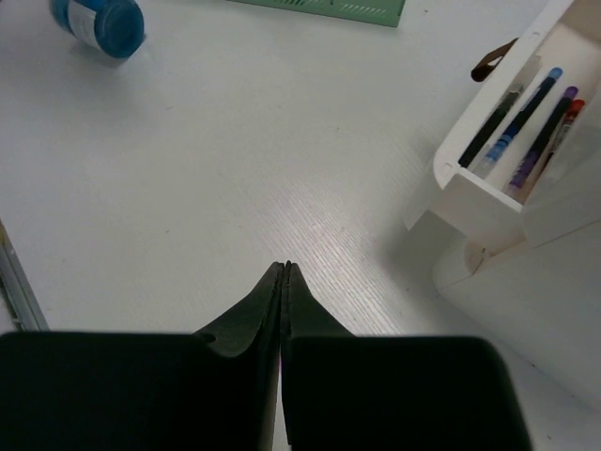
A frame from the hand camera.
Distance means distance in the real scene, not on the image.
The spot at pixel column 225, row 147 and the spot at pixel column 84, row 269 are 7 inches apart.
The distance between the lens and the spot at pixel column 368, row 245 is 14 inches.
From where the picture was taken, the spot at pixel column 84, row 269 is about 14 inches away.
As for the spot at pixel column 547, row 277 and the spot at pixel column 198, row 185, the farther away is the spot at pixel column 198, row 185.
